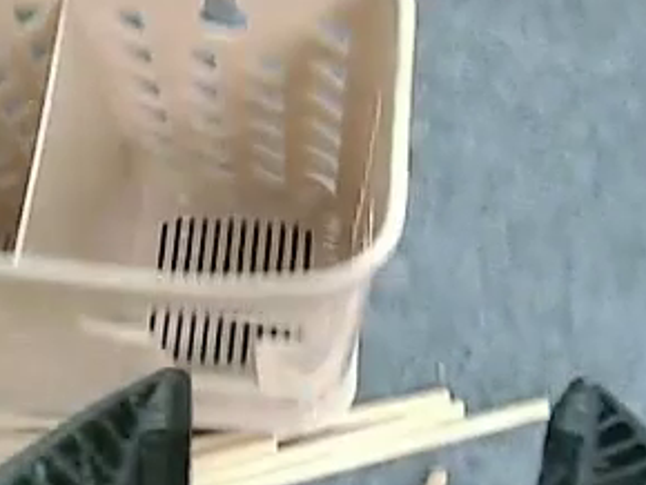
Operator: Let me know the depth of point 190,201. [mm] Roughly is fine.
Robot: 335 mm
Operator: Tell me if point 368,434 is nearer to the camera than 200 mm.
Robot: no
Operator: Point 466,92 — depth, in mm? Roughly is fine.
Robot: 361 mm
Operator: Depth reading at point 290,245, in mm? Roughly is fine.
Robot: 336 mm
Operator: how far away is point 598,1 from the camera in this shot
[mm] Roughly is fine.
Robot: 371 mm
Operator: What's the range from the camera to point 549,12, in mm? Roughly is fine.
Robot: 370 mm
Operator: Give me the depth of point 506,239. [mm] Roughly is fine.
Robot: 347 mm
